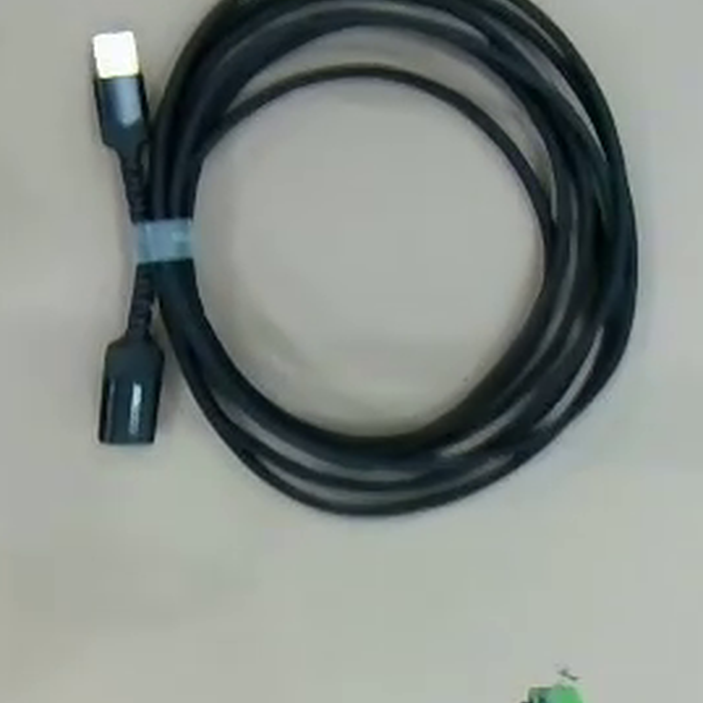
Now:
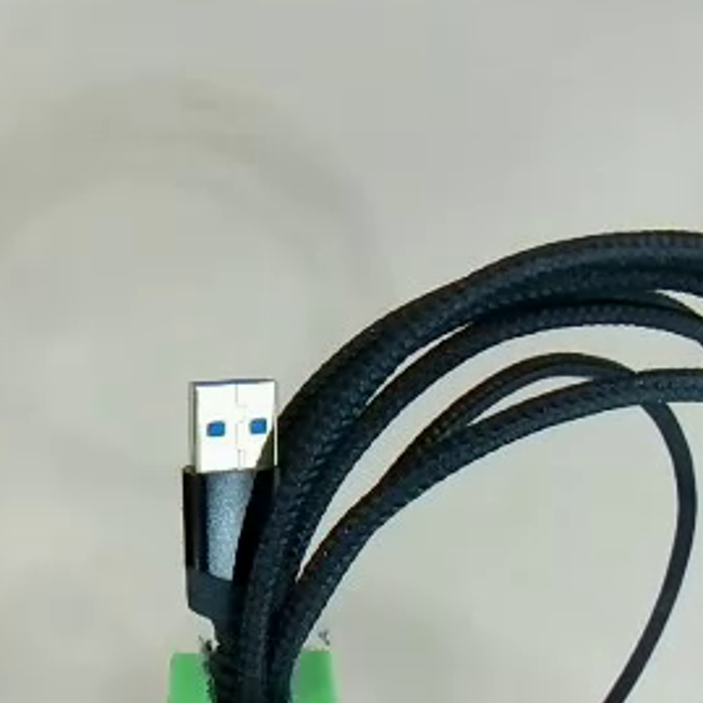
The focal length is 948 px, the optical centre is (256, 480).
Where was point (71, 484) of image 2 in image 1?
out of view
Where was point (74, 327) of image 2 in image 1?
out of view
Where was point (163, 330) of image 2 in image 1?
out of view
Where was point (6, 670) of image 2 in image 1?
out of view
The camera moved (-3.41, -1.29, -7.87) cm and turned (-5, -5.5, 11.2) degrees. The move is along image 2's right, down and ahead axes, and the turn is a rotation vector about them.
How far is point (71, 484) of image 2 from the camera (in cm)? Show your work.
Same point in image 1: out of view, so can't triangulate
Depth by eye: about 39.0 cm
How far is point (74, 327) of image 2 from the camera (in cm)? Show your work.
Same point in image 1: out of view, so can't triangulate
Depth by eye: about 36.4 cm
